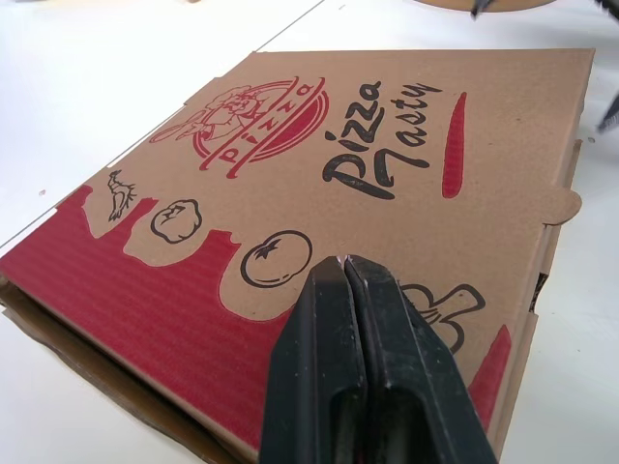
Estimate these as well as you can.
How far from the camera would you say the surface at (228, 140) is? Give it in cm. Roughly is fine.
17 cm

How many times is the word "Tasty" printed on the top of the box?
The word "Tasty" is printed once.

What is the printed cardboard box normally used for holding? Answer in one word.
Pizza

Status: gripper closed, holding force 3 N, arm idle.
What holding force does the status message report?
The reported holding force is 3 N.

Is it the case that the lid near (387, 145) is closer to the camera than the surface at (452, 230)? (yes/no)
No

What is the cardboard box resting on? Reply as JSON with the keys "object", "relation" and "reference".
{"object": "cardboard box", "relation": "on", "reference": "white surface"}

